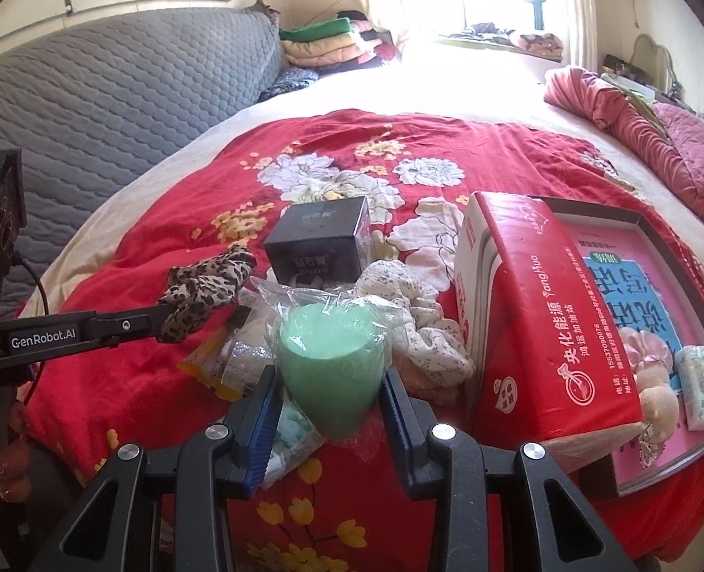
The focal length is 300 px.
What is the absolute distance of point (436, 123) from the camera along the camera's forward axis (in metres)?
0.558

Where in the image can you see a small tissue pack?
(703, 384)

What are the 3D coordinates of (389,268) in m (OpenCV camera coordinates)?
(0.024, -0.011, 0.197)

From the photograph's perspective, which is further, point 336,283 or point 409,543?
point 336,283

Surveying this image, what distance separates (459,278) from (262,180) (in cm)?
36.8

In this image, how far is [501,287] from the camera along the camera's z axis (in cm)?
14.3

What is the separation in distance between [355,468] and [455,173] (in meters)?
0.394

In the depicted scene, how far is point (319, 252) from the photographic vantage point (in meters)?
0.224

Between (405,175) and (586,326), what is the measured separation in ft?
1.138

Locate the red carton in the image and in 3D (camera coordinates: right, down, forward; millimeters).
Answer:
[537,322], at (84, 16, 118)

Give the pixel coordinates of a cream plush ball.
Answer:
[658, 404]

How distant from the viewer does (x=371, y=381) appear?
0.102 metres

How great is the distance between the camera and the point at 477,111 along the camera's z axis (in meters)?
0.666

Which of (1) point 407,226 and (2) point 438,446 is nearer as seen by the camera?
(2) point 438,446

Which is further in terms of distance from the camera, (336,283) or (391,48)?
(391,48)

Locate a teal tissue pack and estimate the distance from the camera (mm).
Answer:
(293, 431), 152 mm

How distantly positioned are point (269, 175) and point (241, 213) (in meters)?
0.131

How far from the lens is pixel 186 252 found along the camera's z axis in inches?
13.28

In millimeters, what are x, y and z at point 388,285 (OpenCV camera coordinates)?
(22, 0, 184)

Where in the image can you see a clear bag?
(330, 357)

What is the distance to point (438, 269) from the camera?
26.1 cm

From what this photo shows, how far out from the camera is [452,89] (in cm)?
90.1
